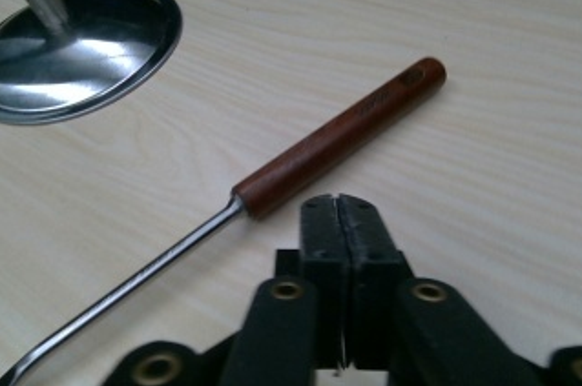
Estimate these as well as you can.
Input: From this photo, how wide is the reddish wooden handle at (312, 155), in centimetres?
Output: Approximately 1.7 centimetres.
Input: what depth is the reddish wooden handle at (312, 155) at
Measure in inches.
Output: Approximately 7.0 inches.
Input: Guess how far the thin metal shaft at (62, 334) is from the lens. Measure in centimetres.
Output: Approximately 15.4 centimetres.
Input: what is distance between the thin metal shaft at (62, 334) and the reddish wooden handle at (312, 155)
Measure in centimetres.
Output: Approximately 12.4 centimetres.
